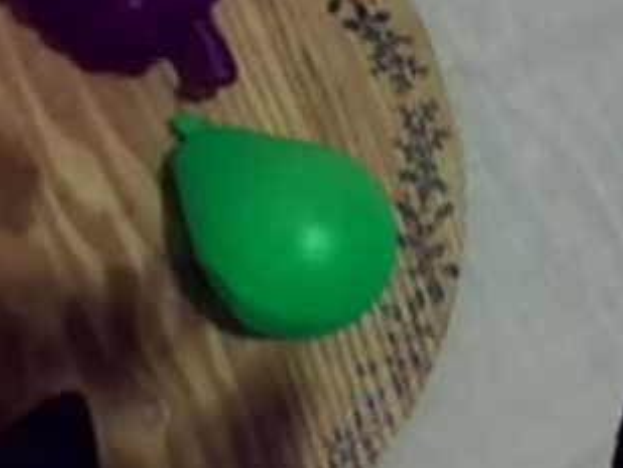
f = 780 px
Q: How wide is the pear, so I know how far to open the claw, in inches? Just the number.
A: 2.9
